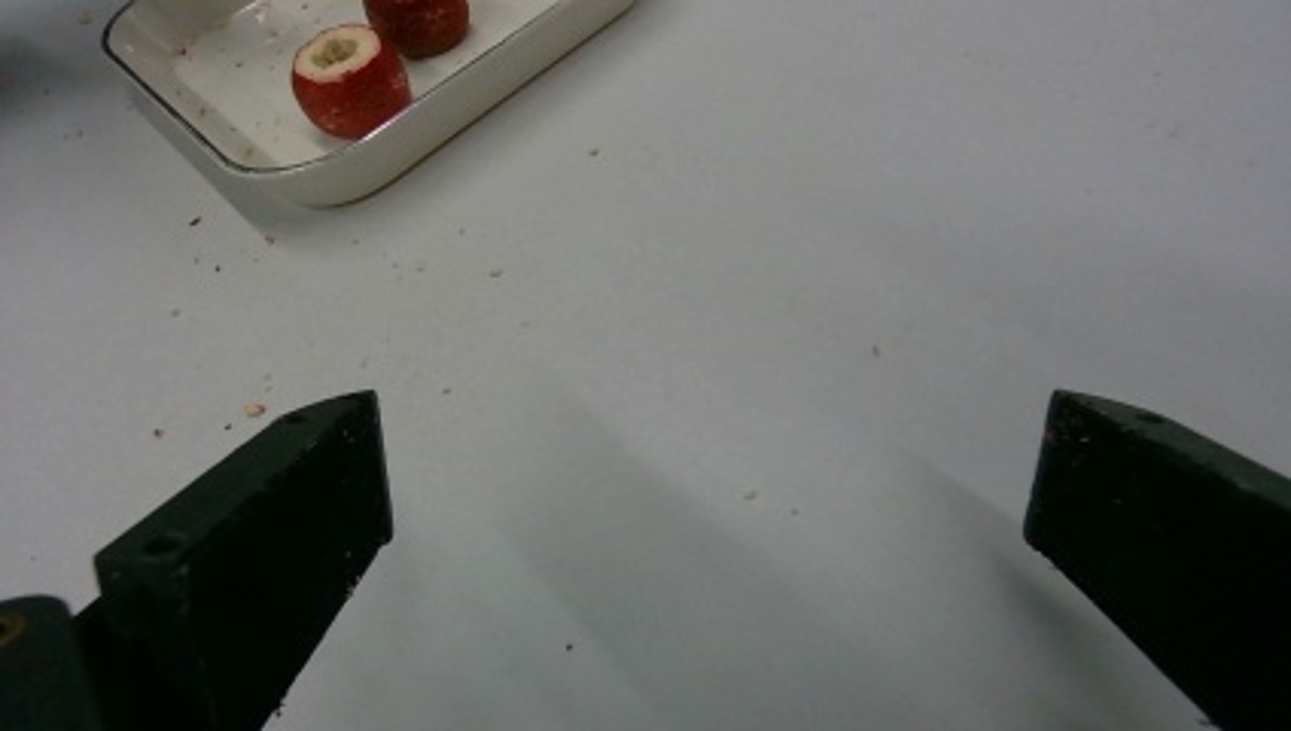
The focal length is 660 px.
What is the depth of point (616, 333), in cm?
14.2
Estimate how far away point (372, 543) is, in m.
0.084
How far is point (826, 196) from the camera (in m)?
0.153
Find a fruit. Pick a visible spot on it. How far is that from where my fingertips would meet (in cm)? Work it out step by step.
Where the fingertips would meet: pixel (696, 403), depth ≈ 11.2 cm
Fruit: pixel (351, 77), depth ≈ 17.5 cm
Forward = object depth - fingertip depth = 17.5 - 11.2 = 6.3 cm
Right of the fingertips ≈ -8.6 cm
Down from the fingertips ≈ -8.3 cm
Straight-line distance = √(forward² + right² + down²) = √(6.3² + (-8.6)² + (-8.3)²) = 13.5 cm
